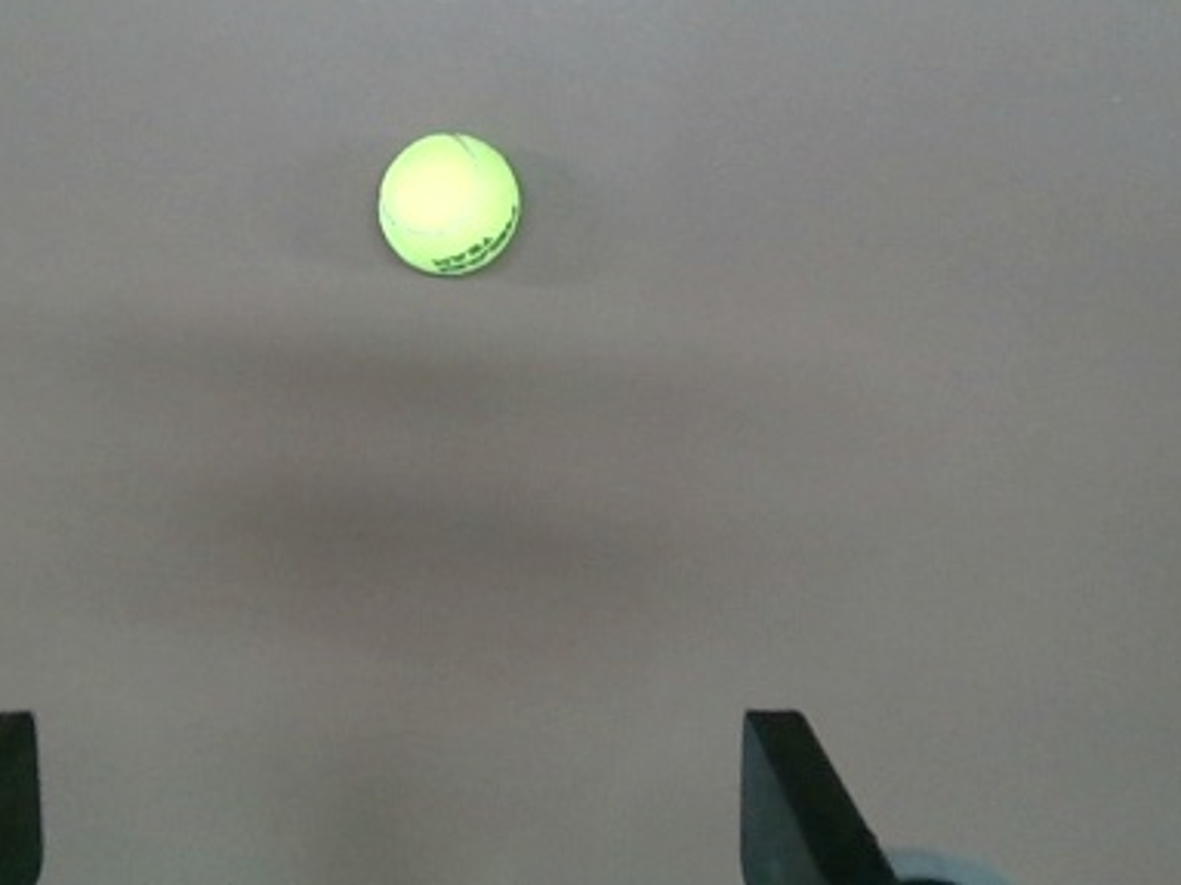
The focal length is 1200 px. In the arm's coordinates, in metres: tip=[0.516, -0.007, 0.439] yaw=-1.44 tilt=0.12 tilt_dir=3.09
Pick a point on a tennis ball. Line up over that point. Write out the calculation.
Tennis ball: at (448, 201)
Where the gripper would land: (464, 242)
Offset right in the image ≈ -0.007 m
Offset up in the image ≈ 0.019 m
Image right, in the arm's axes = (cos(yaw), sin(yaw)) = (cos(-1.44), sin(-1.44)) = (0.130, -0.991)
Image up, in the arm's axes = (-sin(yaw), cos(yaw)) = (0.991, 0.130)
Move = offset right × image right + offset up × image up = -0.007 × (0.130, -0.991) + 0.019 × (0.991, 0.130) = (0.018, 0.009) m
New position = tip + move = (0.516, -0.007) + (0.018, 0.009) = (0.534, 0.002) m
Length of the move = √(0.018² + 0.009²) = 0.02012 m
Lined up before moving (within 0.02 m)? 0.02012 ≥ 0.02, so no
